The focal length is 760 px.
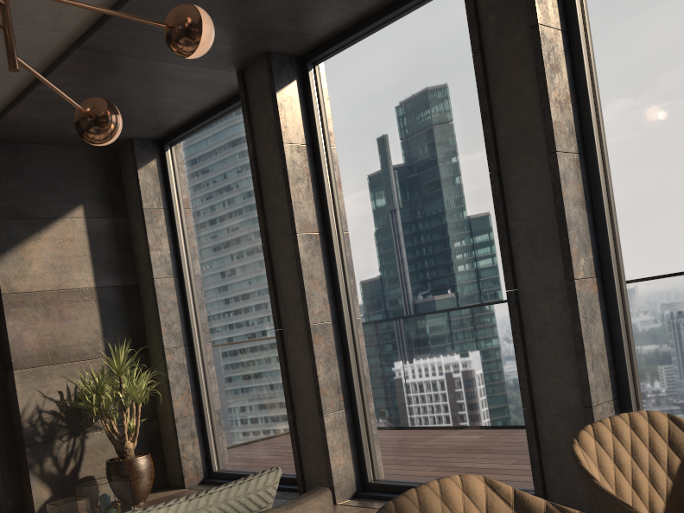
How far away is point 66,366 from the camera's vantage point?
6.09 m

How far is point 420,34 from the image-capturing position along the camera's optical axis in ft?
15.2

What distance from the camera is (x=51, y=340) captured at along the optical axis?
6046 mm

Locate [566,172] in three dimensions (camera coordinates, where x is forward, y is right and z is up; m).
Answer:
(3.72, 1.05, 0.39)

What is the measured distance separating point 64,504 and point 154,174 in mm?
3844

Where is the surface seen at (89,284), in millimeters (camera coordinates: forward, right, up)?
(6364, -2129, -232)

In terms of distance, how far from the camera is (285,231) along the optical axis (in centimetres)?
518

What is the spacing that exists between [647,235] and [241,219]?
3.19m

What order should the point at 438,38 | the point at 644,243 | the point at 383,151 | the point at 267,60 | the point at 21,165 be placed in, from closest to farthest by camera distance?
the point at 644,243
the point at 438,38
the point at 383,151
the point at 267,60
the point at 21,165

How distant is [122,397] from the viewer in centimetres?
574

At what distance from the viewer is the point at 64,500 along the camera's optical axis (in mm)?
3390

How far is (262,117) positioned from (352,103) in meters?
0.66

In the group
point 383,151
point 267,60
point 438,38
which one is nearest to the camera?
point 438,38

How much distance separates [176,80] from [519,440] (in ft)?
10.9

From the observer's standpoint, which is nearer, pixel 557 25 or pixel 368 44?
pixel 557 25

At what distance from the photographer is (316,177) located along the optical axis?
526 centimetres

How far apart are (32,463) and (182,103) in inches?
119

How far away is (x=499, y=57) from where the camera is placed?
3936 mm

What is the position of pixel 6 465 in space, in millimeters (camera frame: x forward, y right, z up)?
(5791, -2662, -1642)

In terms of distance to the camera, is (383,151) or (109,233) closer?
(383,151)

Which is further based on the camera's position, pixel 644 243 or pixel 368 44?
pixel 368 44

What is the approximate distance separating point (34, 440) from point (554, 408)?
4.09m

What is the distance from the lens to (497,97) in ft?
13.0
